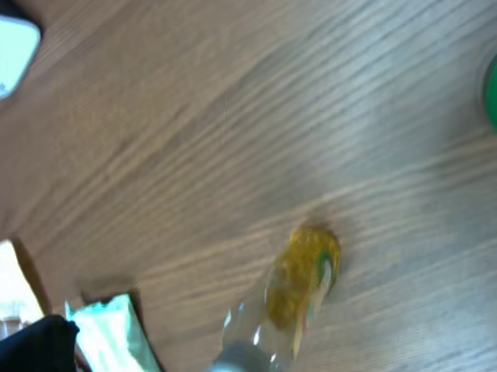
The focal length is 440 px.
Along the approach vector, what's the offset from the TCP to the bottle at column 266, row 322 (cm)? 12.1cm
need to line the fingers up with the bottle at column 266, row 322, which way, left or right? left
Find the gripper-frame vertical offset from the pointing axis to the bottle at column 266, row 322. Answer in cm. down 10.7cm
